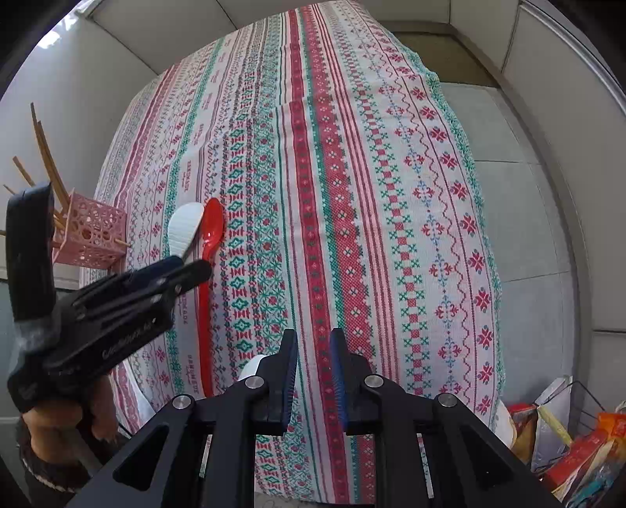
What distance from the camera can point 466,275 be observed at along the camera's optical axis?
15.2cm

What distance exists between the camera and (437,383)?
0.150m

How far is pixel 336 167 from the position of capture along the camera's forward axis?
0.188 metres

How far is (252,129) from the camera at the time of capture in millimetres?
216

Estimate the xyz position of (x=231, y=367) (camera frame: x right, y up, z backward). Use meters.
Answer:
(-0.073, -0.082, -0.194)

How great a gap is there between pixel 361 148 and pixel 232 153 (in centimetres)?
13.3

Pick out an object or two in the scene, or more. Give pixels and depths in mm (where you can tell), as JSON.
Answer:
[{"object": "spoon", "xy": [205, 293], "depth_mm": 208}, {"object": "holder", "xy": [92, 234]}, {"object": "paddle", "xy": [184, 229], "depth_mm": 213}]

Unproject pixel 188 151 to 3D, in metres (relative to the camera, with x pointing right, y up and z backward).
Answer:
(-0.158, 0.154, -0.244)

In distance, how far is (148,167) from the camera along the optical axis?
10.70 inches

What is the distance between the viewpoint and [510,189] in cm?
41.8

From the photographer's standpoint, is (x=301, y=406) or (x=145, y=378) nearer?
(x=301, y=406)

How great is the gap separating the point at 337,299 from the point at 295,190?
97 mm

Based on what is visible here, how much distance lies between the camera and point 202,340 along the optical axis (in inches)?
8.07

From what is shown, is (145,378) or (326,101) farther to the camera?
(145,378)

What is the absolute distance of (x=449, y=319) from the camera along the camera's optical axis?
6.02 inches

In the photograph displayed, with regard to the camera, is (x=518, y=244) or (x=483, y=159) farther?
(x=483, y=159)

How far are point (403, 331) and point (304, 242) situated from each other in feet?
0.333

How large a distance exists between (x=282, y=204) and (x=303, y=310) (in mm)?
90
